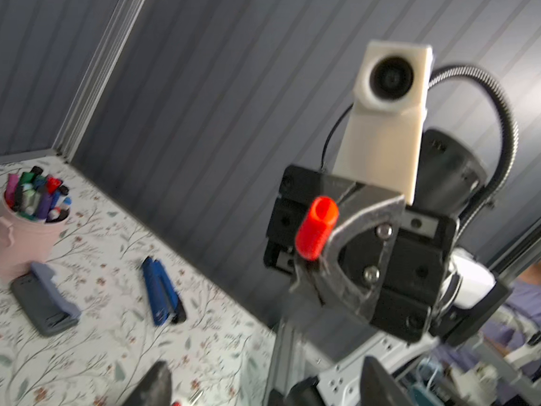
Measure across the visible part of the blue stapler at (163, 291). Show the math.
Physical size: about 12.3 cm
Edge pixels: (155, 259), (169, 315)
Size in the image = sqrt((169 - 155)^2 + (315 - 259)^2) = 58 px
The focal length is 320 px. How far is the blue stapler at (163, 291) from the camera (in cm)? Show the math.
Distance from the camera = focal length * physical size / size in the image = 320 * 12.3 / 58 = 67.9 cm
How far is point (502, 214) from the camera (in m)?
0.700
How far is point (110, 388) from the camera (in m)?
0.474
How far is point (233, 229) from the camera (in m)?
0.831
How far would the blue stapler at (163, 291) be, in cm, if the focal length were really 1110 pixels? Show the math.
Distance from the camera = focal length * physical size / size in the image = 1110 * 12.3 / 58 = 235.4 cm
